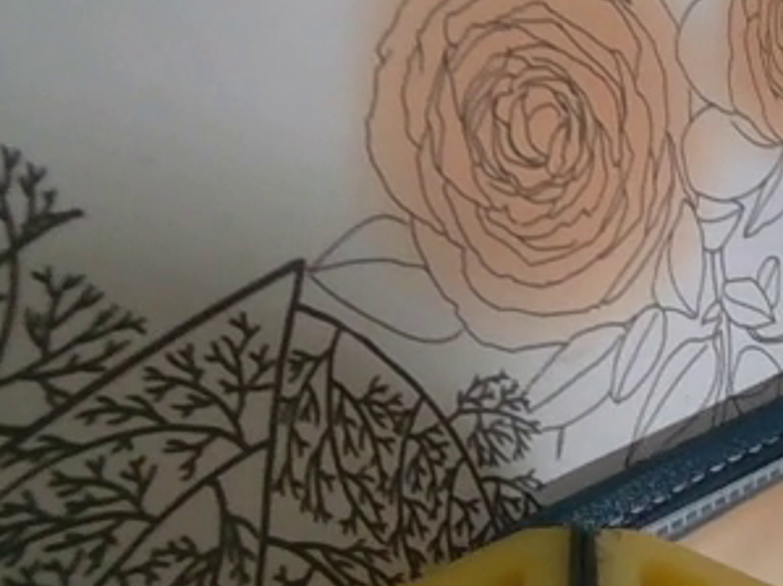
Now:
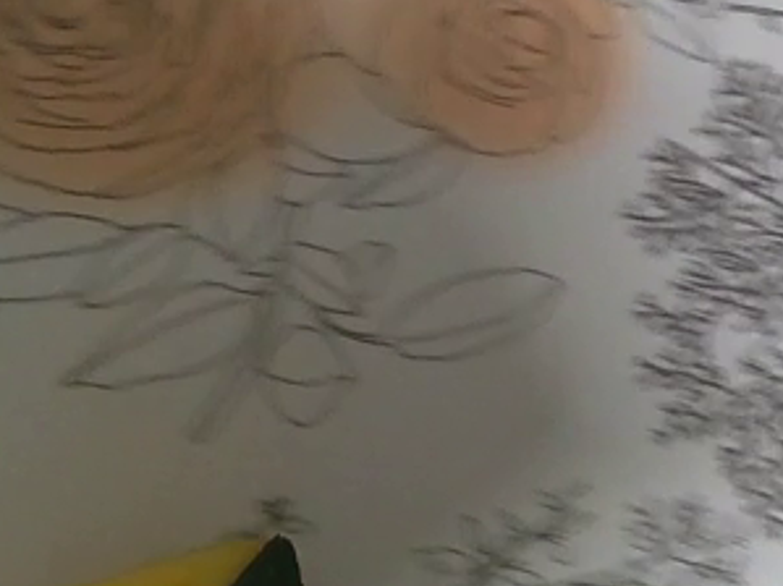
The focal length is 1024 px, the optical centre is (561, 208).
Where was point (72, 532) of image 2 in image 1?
out of view
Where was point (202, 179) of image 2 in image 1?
moved
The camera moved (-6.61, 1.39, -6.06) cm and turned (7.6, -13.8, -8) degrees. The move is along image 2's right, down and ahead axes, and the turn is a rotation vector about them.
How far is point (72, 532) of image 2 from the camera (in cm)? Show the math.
Match in image 1: out of view, so can't triangulate
Estimated depth ~ 9.3 cm
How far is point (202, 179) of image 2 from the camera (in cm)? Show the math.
Match in image 1: it moved, so can't triangulate
Estimated depth ~ 10.0 cm
